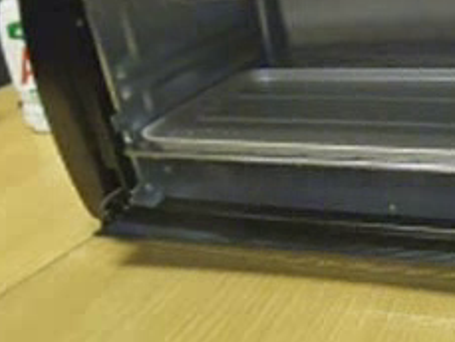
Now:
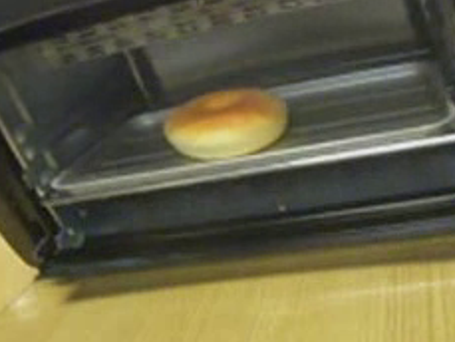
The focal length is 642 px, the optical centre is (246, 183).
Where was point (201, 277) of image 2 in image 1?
[282, 268]
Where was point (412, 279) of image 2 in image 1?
out of view
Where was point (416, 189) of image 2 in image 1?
out of view
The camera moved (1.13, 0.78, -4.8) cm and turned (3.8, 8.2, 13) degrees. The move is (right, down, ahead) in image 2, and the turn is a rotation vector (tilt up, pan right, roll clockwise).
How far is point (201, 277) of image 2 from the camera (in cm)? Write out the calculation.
In image 1: (282, 268)
Lens distortion: too large to triangulate
Depth by eye ≈ 35.7 cm
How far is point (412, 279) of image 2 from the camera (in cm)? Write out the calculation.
In image 1: out of view, so can't triangulate
Depth by eye ≈ 29.3 cm
